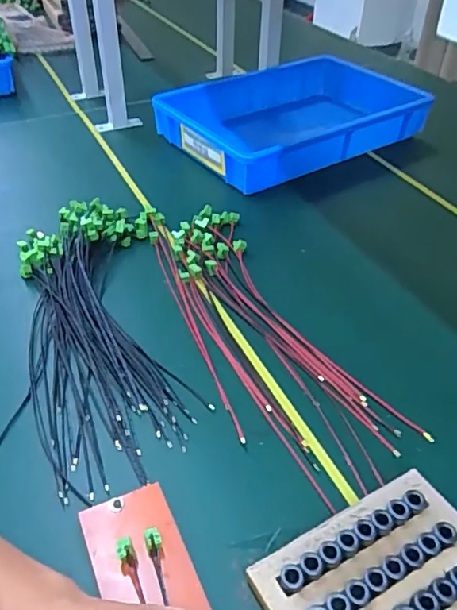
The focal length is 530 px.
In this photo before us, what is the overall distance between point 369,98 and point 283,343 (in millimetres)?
693

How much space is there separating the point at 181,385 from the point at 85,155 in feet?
2.247

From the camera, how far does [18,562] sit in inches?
14.49

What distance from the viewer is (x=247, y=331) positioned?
2.066 ft

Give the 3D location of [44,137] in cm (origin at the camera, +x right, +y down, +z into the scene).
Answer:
(-36.1, -32.9, 103.8)

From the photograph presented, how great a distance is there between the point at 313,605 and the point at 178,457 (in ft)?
0.569

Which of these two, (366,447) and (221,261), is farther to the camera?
(221,261)

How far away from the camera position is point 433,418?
0.534 m

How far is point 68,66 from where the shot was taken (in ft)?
4.061

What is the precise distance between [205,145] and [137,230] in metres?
0.214

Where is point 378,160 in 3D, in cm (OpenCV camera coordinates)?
(26.7, -25.8, 96.5)

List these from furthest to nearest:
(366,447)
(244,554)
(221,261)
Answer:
(221,261) > (366,447) > (244,554)

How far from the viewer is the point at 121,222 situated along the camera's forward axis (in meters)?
0.729

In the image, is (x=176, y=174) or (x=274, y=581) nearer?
(x=274, y=581)

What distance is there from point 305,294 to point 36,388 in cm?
34.3

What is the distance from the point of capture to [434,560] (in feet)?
1.305

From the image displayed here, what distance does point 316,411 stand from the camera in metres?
0.539

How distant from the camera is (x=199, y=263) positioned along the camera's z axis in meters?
0.699

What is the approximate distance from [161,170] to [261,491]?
74.2 cm

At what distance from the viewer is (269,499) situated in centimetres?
45.7

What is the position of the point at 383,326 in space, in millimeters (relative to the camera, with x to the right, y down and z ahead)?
(180, 25, 623)

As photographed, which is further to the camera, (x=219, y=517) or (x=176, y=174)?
(x=176, y=174)

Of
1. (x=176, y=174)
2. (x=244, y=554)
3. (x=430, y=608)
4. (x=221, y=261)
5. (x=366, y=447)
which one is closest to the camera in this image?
(x=430, y=608)
